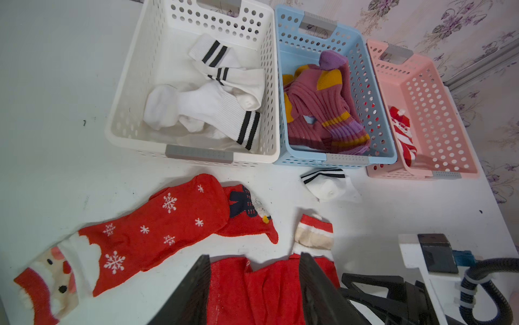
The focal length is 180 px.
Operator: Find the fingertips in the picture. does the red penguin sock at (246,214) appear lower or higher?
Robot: In the picture, the red penguin sock at (246,214) appears higher than the fingertips.
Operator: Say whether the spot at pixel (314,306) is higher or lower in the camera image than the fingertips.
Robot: The spot at pixel (314,306) is lower in the camera image.
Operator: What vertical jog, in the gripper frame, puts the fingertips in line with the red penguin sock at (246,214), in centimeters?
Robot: In the end effector's frame, the vertical correction needed to align with the red penguin sock at (246,214) is 9.9 cm down.
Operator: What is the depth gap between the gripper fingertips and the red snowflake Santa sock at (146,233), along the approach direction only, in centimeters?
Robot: Close to 11.2 cm.
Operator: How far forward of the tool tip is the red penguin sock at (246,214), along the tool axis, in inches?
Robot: About 5.6 in along the axis.
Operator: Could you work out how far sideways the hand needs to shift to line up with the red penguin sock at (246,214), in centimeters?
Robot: It comes to 1.4 cm to the left.
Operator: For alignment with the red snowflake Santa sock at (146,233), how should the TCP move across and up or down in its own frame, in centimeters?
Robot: Go 14.5 cm to the left and 10.2 cm down.
